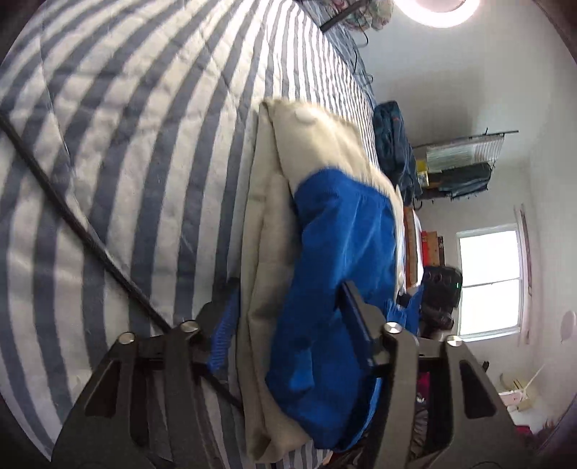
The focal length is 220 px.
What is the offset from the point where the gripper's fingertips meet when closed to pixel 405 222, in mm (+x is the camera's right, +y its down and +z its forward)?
(1096, -103, 1763)

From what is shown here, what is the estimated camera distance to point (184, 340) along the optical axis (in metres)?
0.063

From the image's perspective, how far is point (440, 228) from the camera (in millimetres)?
2898

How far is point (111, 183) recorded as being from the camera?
0.065m

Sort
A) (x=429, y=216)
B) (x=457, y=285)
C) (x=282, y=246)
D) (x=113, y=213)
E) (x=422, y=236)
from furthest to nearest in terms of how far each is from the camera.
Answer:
1. (x=429, y=216)
2. (x=422, y=236)
3. (x=457, y=285)
4. (x=282, y=246)
5. (x=113, y=213)

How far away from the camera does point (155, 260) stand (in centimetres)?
7.9

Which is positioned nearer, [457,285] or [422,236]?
[457,285]

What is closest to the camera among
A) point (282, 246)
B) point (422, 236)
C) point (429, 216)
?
point (282, 246)

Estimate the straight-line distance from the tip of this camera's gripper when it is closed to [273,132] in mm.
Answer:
102

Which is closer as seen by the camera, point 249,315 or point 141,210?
point 141,210

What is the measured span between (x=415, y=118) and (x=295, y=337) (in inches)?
94.59

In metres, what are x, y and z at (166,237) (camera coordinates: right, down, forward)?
(-0.053, 0.004, 0.085)

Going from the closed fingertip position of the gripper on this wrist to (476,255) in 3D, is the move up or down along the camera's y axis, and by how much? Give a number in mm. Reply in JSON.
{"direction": "down", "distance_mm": 371}

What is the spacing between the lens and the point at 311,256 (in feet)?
0.363

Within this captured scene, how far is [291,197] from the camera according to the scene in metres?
0.127

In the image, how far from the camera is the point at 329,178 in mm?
120

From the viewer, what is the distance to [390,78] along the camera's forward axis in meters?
1.376

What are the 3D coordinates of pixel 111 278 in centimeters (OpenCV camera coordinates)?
(-6.8, 1.9, 6.2)

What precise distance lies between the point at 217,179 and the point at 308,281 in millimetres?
71

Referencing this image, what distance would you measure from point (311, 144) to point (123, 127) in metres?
0.104

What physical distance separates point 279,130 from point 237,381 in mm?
159

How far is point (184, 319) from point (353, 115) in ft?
1.375

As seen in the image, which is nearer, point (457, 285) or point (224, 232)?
point (224, 232)

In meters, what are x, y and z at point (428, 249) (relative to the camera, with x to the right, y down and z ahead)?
(1.553, 0.223, 2.134)

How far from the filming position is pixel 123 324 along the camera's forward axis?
6.3cm

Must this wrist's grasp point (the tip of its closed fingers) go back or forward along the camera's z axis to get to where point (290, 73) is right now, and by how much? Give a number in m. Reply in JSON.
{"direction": "forward", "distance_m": 0.058}

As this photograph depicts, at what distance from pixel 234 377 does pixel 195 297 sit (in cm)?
5.8
